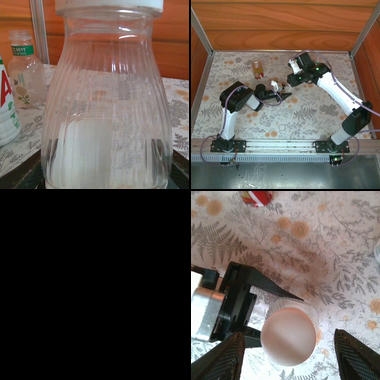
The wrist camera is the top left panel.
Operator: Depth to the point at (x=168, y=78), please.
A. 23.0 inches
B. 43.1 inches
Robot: A
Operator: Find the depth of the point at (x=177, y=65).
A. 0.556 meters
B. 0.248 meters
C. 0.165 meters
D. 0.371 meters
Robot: A
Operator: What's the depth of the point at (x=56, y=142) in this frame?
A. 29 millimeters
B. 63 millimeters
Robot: B
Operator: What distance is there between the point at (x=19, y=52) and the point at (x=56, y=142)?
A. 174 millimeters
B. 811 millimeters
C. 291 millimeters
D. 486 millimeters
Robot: C
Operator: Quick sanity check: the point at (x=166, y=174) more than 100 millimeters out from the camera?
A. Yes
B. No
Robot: B
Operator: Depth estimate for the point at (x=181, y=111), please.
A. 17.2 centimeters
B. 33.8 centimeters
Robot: B
